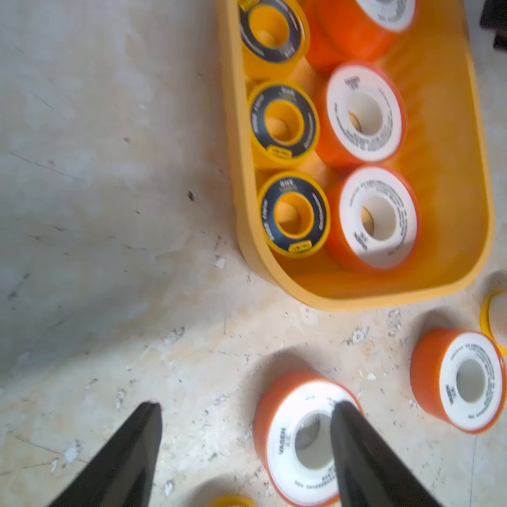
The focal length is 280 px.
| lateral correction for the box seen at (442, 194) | right |
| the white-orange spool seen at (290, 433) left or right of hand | right |
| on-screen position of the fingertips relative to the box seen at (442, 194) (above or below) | below |
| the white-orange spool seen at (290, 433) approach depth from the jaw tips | 4.4cm |
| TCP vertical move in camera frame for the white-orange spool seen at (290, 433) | down |
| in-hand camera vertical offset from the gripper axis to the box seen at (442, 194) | up 3.3cm |
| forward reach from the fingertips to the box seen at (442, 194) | 13.3cm |
